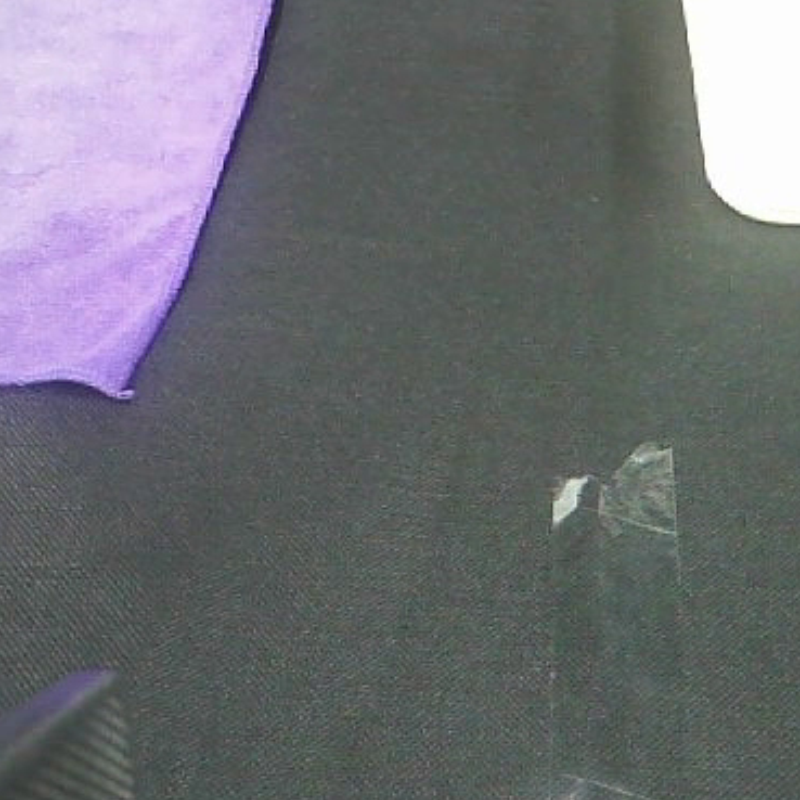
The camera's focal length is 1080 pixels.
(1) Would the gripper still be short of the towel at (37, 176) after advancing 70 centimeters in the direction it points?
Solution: no
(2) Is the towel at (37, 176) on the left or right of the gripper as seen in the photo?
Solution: left
